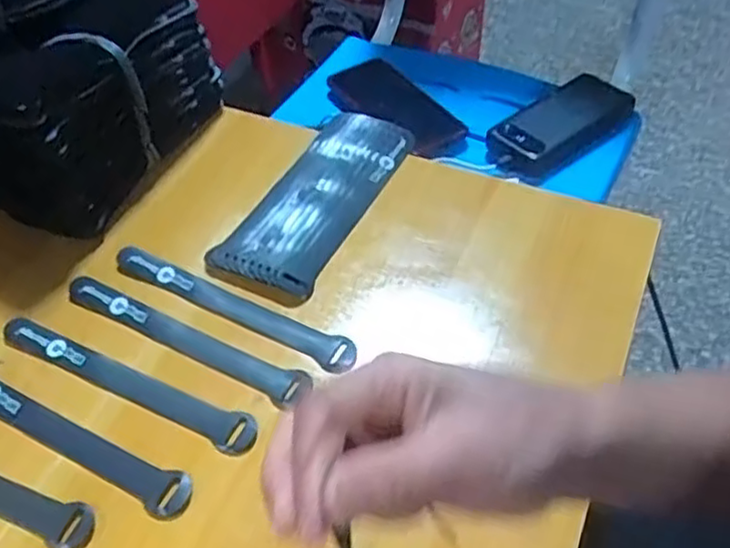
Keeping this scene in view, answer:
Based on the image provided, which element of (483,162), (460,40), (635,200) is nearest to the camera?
(483,162)

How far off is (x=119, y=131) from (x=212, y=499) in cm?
34.2

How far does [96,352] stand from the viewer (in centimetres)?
48.8

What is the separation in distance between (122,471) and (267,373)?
0.351 feet

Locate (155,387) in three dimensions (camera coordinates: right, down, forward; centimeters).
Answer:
(-14.1, 7.6, 46.4)

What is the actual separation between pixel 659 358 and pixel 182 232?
2.602 feet

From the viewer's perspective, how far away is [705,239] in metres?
1.45

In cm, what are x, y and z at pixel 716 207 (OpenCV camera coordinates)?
(78.9, -15.0, 155.3)

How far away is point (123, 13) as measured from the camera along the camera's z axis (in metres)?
0.67

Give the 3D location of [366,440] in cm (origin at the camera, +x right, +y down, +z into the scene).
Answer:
(0.0, 5.6, 23.2)

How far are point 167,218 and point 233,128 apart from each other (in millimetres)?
155

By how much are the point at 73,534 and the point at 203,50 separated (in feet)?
1.49

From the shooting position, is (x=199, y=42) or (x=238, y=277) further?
(x=199, y=42)

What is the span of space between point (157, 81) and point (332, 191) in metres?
0.19

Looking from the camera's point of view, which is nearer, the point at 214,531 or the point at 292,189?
the point at 214,531

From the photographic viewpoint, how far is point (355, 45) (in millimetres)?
1017

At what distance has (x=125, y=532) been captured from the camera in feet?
1.31

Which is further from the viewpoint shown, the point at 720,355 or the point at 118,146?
the point at 720,355

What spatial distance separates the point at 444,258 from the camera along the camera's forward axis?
55.0 cm

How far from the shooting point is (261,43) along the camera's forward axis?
5.381 feet

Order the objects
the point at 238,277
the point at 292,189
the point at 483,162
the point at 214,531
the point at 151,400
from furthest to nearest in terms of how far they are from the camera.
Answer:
1. the point at 483,162
2. the point at 292,189
3. the point at 238,277
4. the point at 151,400
5. the point at 214,531

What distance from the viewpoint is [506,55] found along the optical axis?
2620mm

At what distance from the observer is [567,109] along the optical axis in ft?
2.67
